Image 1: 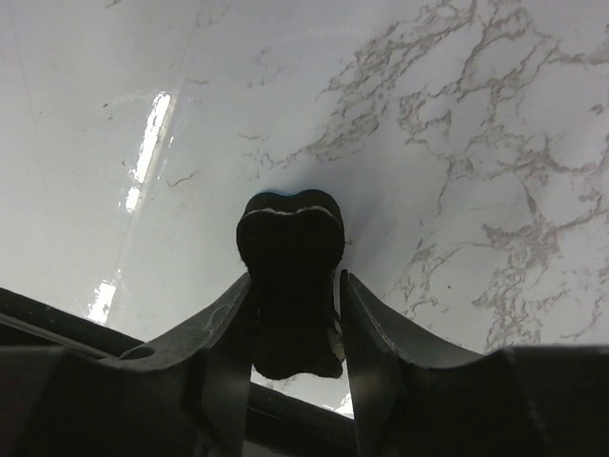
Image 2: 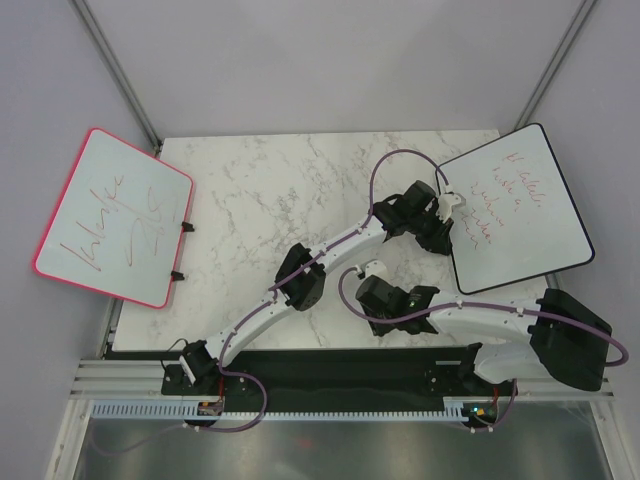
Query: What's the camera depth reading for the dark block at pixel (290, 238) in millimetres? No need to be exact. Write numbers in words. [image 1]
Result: one hundred twenty-eight millimetres
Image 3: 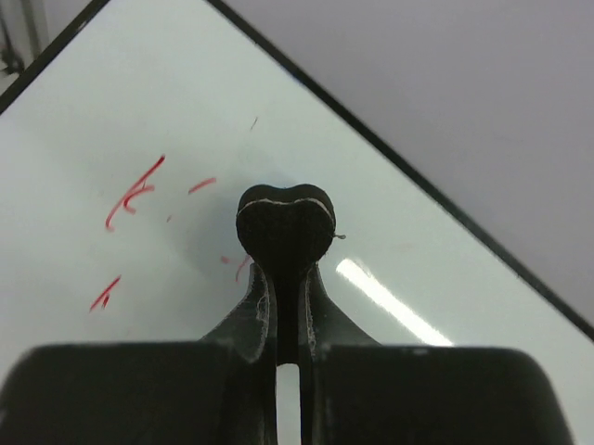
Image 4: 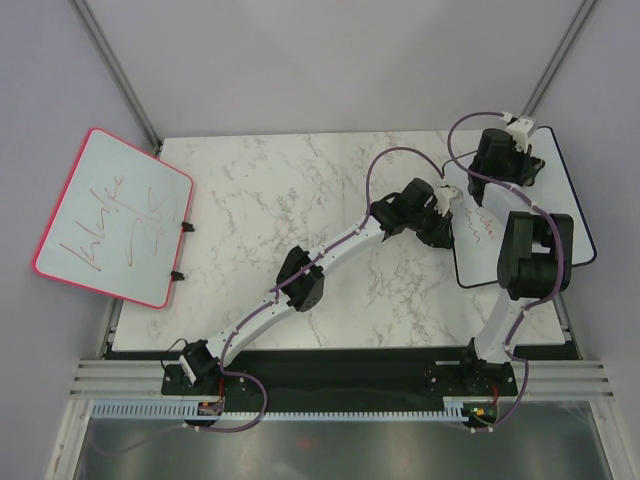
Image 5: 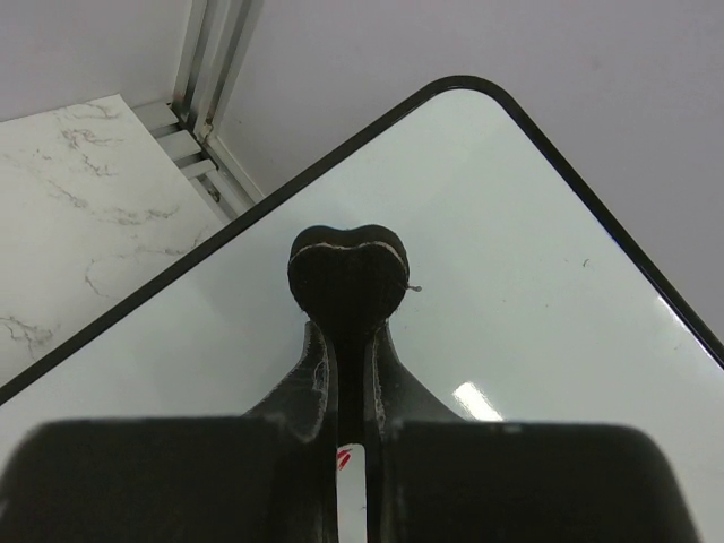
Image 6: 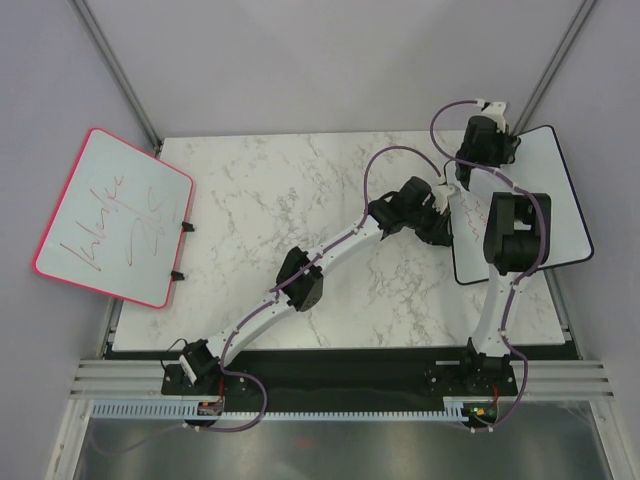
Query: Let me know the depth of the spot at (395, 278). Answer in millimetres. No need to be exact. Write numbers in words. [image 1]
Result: one hundred fifty-six millimetres
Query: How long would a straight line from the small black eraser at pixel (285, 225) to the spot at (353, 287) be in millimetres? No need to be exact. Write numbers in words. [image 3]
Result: fifty-five millimetres
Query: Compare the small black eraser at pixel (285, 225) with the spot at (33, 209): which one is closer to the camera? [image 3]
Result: the small black eraser at pixel (285, 225)
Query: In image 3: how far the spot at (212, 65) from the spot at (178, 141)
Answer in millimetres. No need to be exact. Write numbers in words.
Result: thirty-eight millimetres
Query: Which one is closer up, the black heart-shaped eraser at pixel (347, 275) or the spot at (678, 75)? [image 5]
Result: the black heart-shaped eraser at pixel (347, 275)
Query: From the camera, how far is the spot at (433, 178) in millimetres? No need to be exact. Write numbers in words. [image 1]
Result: one hundred forty-one millimetres
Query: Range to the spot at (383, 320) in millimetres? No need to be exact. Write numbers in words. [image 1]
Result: ninety-five millimetres
